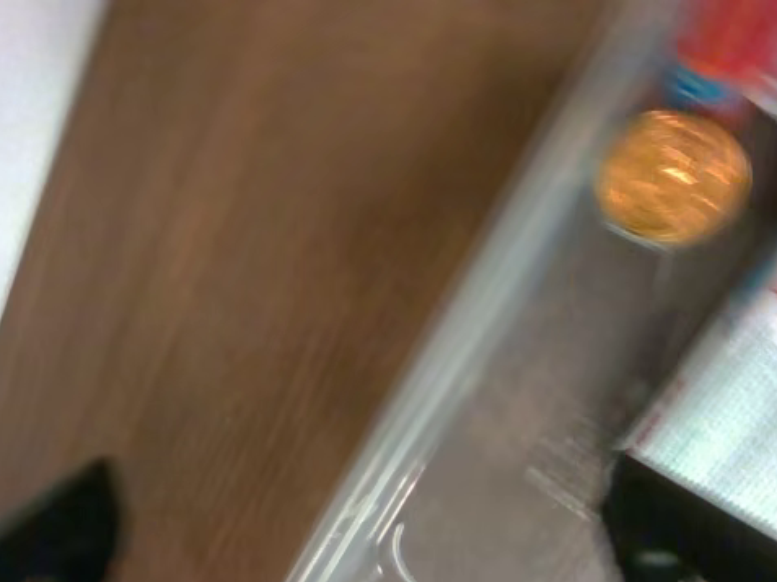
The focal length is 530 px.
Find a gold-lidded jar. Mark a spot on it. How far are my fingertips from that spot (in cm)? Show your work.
Where the fingertips would meet: pixel (361, 482), depth ≈ 9.5 cm
Gold-lidded jar: pixel (675, 180), depth ≈ 16.8 cm
Forward = object depth - fingertip depth = 16.8 - 9.5 = 7.3 cm
Right of the fingertips ≈ 10.0 cm
Down from the fingertips ≈ -7.1 cm
Straight-line distance = √(forward² + right² + down²) = √(7.3² + 10.0² + (-7.1)²) = 14.3 cm
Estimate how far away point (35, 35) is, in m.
0.314
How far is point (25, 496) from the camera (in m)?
0.389
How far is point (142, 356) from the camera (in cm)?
33.6
